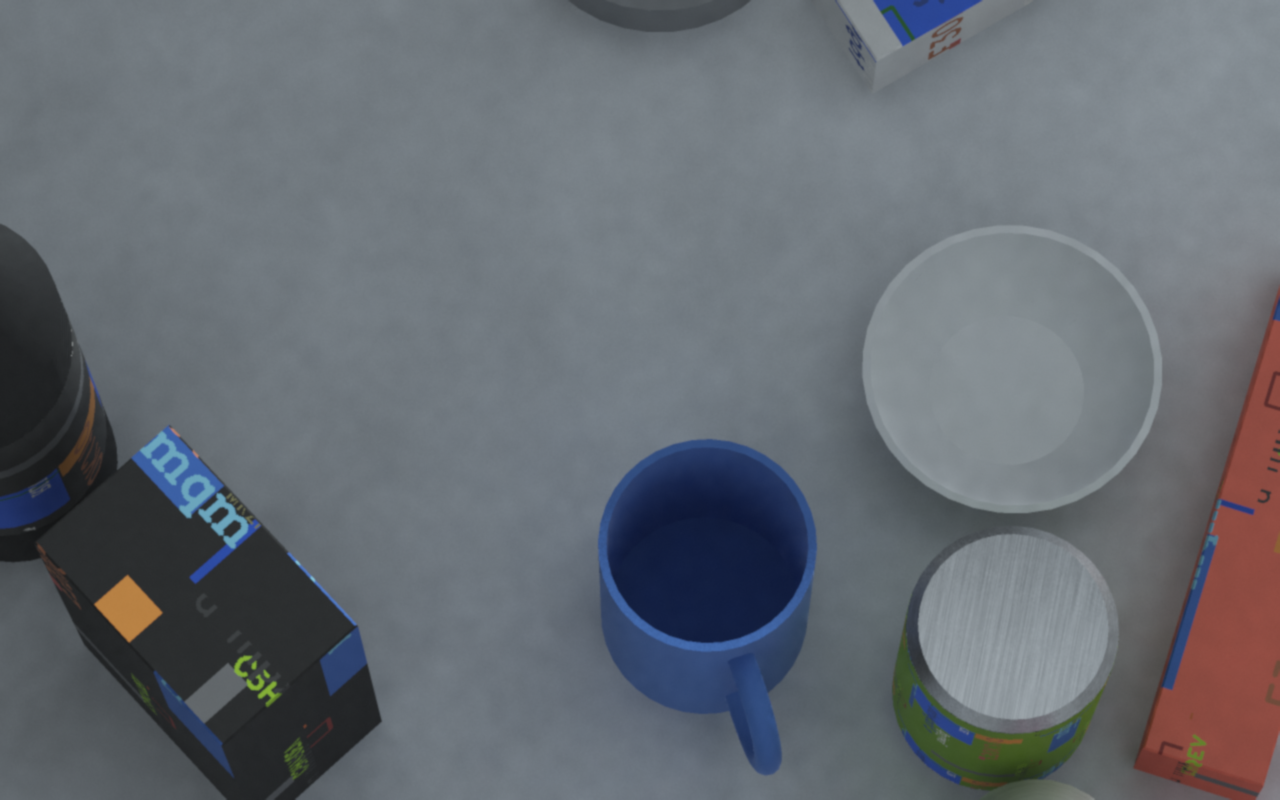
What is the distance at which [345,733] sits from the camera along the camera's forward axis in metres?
1.78

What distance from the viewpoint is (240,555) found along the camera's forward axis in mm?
1667

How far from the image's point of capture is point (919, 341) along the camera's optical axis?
1.84 metres

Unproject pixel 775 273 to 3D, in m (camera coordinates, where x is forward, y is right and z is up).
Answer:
(1.856, 0.051, 0.048)

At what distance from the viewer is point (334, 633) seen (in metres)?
1.66

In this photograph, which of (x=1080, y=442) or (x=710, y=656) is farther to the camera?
(x=1080, y=442)

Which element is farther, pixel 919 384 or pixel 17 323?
pixel 919 384

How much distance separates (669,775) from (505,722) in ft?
0.21

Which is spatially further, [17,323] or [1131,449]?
[1131,449]

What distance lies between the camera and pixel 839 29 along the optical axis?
6.126ft

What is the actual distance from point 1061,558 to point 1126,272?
7.11 inches

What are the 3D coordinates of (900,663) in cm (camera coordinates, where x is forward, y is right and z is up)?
(175.0, 9.3, -9.4)

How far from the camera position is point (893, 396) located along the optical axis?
1826 mm

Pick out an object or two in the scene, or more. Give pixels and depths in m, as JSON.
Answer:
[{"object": "mug", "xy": [708, 581], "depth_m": 1.820}, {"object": "can", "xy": [1003, 656], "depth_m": 1.703}]

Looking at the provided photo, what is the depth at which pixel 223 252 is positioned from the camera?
6.099ft

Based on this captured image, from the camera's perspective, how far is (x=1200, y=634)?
70.08 inches

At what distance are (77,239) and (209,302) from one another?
5.6 cm

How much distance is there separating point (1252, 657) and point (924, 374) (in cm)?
16.6
